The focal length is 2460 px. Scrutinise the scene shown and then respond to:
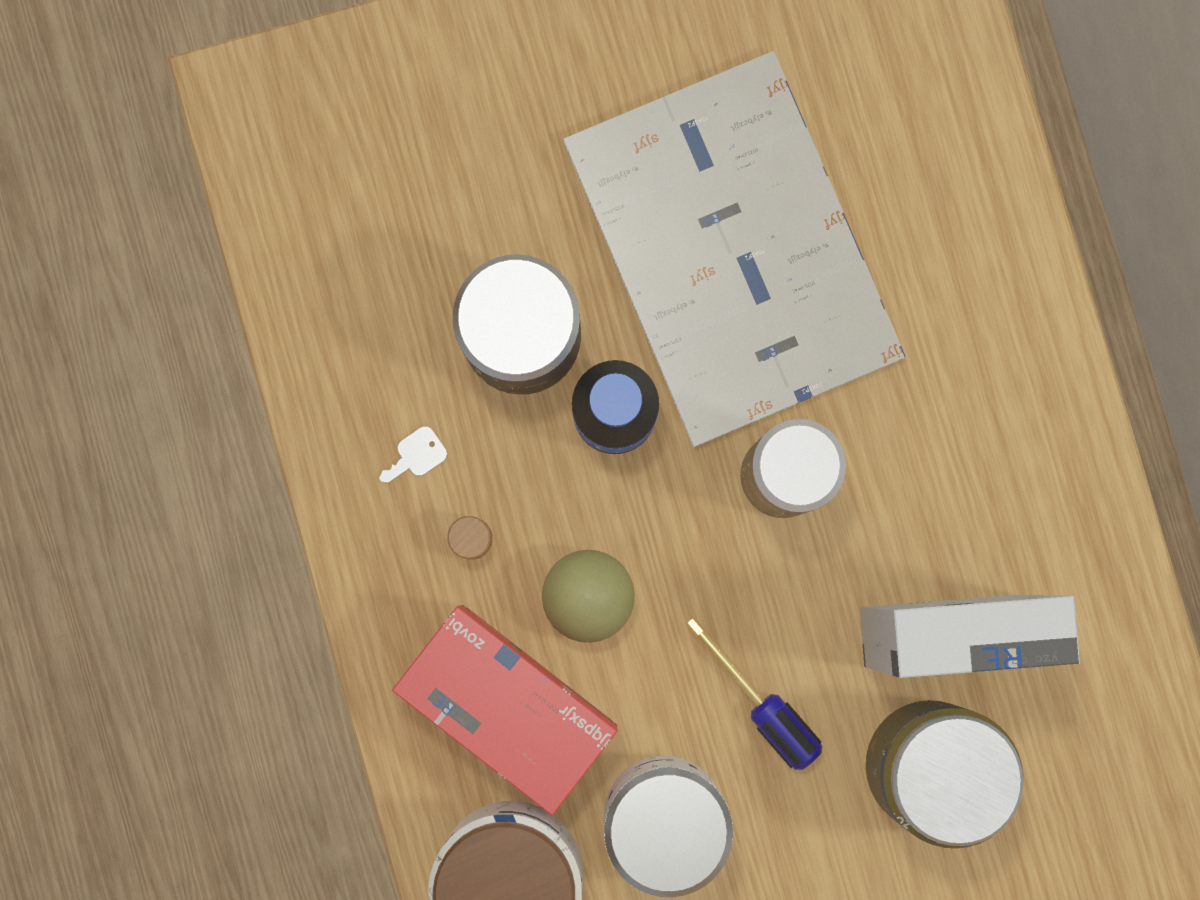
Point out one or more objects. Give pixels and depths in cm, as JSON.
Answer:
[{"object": "jar", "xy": [944, 773], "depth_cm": 139.4}, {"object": "can", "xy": [518, 324], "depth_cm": 142.3}]

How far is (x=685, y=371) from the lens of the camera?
1.519 m

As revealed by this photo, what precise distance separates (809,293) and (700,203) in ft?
0.288

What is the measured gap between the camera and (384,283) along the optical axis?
1535 mm

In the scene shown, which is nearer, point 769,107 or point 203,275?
point 769,107

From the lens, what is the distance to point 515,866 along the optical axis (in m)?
1.401

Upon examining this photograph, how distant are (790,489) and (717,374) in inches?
5.79

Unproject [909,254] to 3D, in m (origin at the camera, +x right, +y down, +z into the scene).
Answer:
(0.193, -0.122, 1.536)

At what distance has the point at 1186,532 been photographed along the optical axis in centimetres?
220.6

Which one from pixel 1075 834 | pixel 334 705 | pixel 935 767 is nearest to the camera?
pixel 935 767

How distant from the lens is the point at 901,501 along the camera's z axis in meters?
1.528

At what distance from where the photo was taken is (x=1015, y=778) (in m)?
1.394

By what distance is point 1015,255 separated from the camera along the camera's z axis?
60.48 inches

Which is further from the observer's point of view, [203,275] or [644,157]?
[203,275]

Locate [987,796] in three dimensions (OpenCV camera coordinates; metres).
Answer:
(0.220, 0.196, 1.393)

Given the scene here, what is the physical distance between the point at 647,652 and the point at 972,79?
1.354ft

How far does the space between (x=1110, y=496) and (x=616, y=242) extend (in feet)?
1.133

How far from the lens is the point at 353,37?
154.4 centimetres
